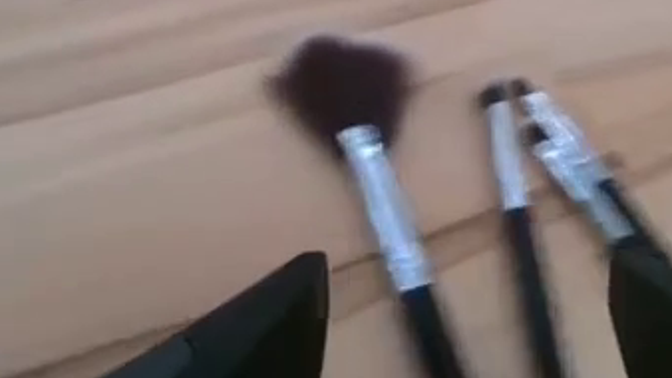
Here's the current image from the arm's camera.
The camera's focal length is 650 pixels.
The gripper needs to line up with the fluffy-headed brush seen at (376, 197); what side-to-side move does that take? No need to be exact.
Should be 2 cm to the left.
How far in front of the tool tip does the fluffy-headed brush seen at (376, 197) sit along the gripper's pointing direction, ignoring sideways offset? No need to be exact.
Looks like 5 cm.
